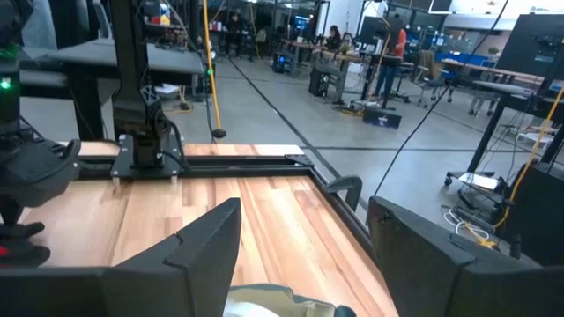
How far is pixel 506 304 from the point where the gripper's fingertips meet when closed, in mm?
67

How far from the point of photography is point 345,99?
4.983 m

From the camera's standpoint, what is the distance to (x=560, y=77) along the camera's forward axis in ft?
6.202

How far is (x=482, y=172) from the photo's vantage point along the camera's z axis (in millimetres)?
2776

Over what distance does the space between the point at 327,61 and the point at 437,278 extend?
5.591 meters

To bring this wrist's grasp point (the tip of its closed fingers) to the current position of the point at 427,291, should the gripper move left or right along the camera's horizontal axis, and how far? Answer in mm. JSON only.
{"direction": "right", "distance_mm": 27}

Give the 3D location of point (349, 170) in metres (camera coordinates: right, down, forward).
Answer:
(0.669, 0.100, 2.728)

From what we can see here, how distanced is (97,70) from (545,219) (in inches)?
98.98

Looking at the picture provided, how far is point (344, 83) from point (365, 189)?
2.887 meters

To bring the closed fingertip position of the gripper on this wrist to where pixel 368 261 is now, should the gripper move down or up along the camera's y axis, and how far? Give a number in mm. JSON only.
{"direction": "down", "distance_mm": 148}

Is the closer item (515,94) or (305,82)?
(515,94)

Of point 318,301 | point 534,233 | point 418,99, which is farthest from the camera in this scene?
point 418,99

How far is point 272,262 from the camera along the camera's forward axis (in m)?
0.432

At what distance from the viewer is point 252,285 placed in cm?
21.9

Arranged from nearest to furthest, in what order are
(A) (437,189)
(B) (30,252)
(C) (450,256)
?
(C) (450,256), (B) (30,252), (A) (437,189)

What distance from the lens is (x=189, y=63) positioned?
3.499 feet

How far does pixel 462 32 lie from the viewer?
5.435m

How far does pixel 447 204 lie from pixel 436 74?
4508 mm

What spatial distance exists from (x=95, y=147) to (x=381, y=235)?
0.727m

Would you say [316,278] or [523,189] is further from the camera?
[523,189]

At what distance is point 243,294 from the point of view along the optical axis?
0.212m

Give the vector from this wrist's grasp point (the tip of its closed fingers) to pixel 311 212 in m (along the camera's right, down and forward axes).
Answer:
(0.053, 0.086, 0.457)

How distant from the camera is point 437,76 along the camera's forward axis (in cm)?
587.7

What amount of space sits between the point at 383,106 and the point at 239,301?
186.60 inches

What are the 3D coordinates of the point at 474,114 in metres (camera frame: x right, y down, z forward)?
(3.822, -0.883, 5.528)

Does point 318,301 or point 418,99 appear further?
point 418,99

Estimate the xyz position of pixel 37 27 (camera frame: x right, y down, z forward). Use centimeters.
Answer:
(-318.6, -174.3, 371.8)
